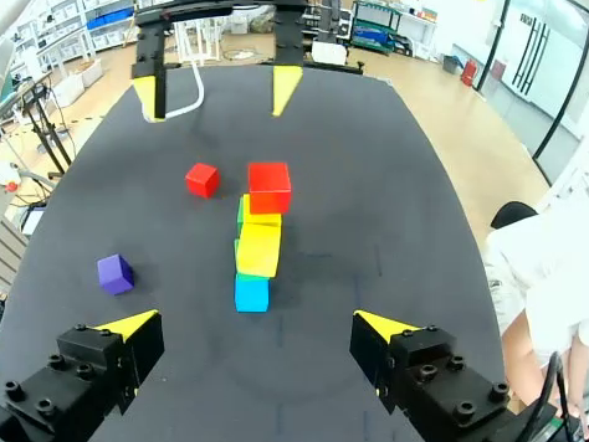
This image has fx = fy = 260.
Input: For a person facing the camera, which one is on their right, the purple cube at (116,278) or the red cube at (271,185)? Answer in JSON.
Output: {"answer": "the purple cube"}
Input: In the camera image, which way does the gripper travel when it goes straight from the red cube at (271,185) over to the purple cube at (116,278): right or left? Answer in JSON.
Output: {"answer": "left"}
